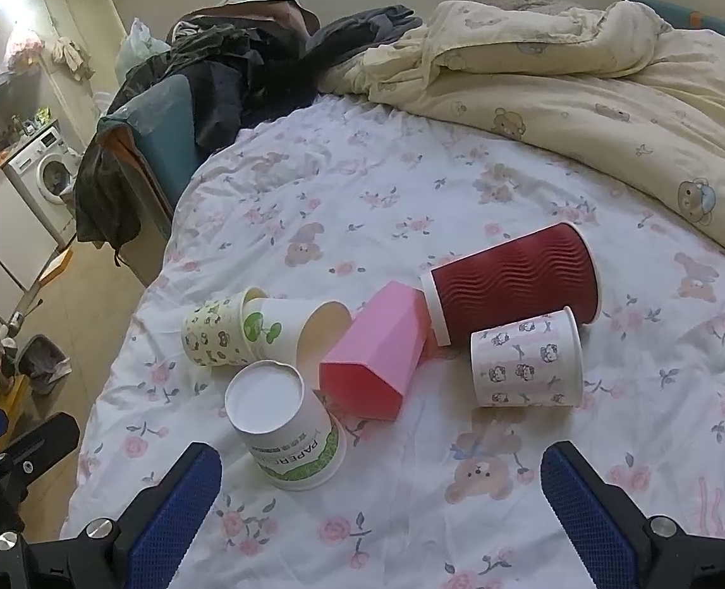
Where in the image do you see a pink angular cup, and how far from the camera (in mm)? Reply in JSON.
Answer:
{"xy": [373, 348], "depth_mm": 254}

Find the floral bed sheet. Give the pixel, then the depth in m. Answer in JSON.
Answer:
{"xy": [396, 547], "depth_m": 0.201}

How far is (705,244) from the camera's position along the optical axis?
290mm

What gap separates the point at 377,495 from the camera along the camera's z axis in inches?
9.20

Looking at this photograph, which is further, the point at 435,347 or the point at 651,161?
the point at 651,161

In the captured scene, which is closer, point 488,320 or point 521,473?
point 521,473

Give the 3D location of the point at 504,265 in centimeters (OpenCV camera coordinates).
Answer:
(10.2, -2.2, 26.8)

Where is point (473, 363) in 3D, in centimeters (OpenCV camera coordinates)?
(7.2, 4.3, 24.1)

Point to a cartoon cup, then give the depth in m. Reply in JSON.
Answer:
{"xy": [209, 335], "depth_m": 0.307}

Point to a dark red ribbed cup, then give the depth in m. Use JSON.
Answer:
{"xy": [513, 282], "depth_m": 0.261}

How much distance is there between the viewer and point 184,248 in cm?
48.3

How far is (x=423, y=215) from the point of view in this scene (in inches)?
17.42

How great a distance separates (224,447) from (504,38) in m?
0.62

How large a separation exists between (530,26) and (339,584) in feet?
2.29

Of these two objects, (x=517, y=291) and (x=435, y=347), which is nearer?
(x=517, y=291)

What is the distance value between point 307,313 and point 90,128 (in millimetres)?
3223

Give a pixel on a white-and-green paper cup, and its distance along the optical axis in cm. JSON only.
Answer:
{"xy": [285, 430], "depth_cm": 21.0}

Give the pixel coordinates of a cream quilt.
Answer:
(681, 105)

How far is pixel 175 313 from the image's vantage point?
1.291 feet

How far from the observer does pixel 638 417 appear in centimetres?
21.4

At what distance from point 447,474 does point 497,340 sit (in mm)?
95

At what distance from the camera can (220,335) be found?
303mm

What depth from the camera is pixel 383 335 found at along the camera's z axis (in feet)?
0.87
